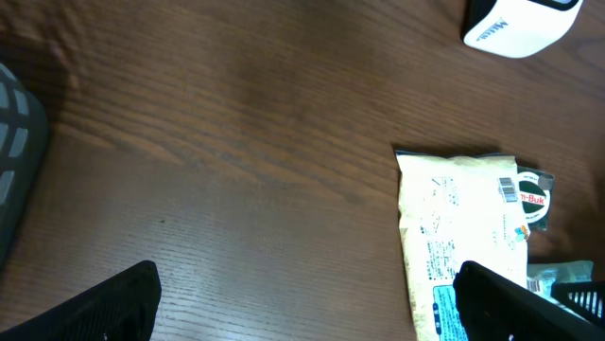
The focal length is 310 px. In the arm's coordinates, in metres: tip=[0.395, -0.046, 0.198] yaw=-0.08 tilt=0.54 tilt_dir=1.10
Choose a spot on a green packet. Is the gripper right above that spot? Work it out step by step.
Green packet: pixel (536, 181)
Going straight down, the gripper lands at: (255, 213)
Error right in the image ≈ 0.301 m
Error up in the image ≈ 0.034 m
Image right, in the arm's axes = (cos(yaw), sin(yaw)) = (cos(-0.08), sin(-0.08)) = (0.997, -0.080)
Image up, in the arm's axes = (-sin(yaw), cos(yaw)) = (0.080, 0.997)
Move = error right × image right + error up × image up = 0.301 × (0.997, -0.080) + 0.034 × (0.080, 0.997) = (0.303, 0.010) m
Goal = tip + move = (0.395, -0.046) + (0.303, 0.010) = (0.698, -0.036) m
Distance to move = √(0.303² + 0.010²) = 0.303 m
Lined up (within 0.02 m)? 0.303 ≥ 0.02, so no
